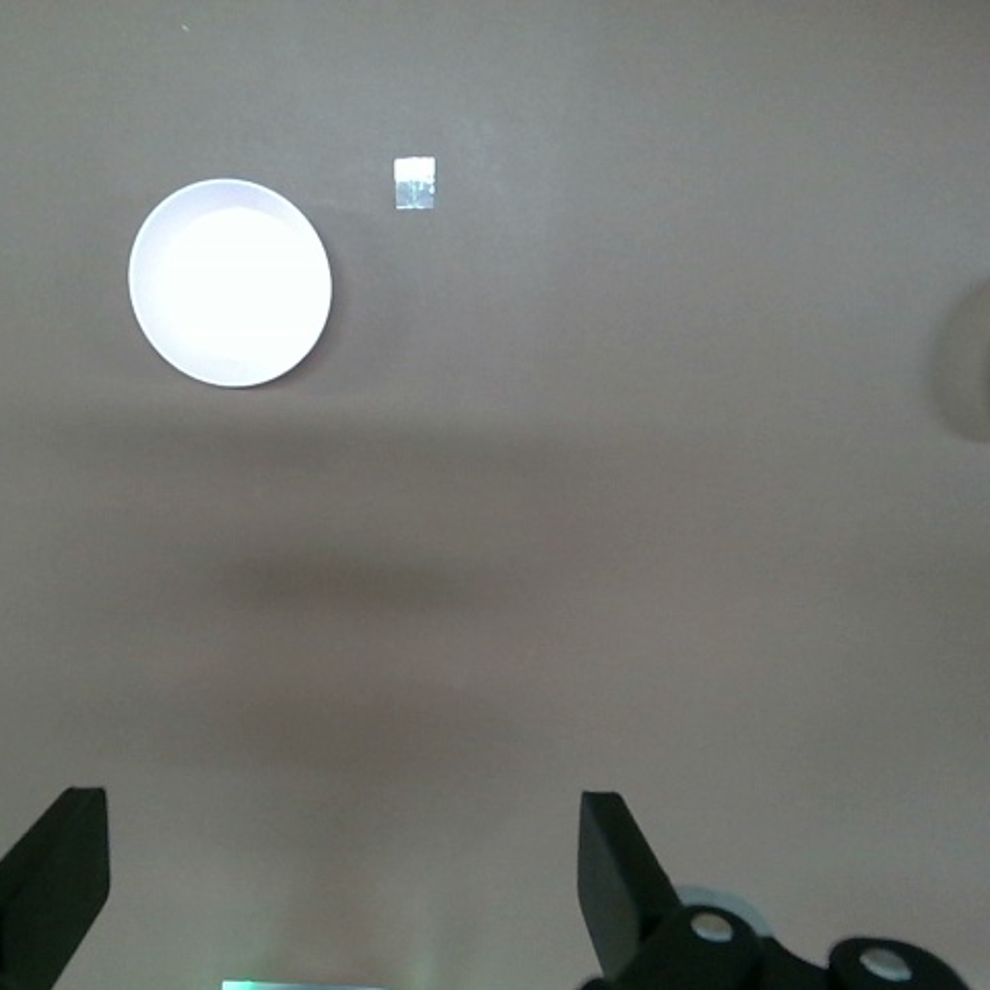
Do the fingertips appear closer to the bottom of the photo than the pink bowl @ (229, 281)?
Yes
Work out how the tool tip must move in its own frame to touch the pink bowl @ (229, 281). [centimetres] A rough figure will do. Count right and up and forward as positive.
(-10, 17, 37)
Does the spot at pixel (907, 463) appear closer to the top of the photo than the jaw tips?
Yes
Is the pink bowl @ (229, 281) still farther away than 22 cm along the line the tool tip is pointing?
Yes
